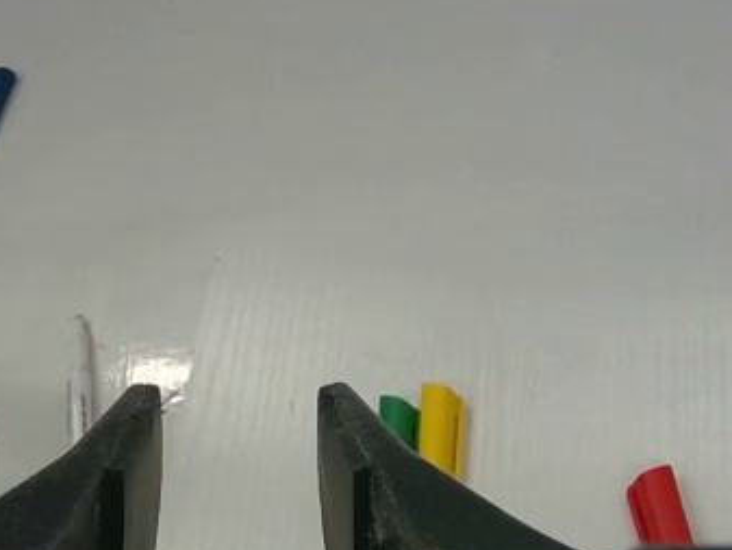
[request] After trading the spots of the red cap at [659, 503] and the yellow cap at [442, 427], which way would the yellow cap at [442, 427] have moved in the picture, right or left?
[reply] Right.
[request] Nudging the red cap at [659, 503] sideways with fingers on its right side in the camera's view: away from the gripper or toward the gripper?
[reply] Toward the gripper.
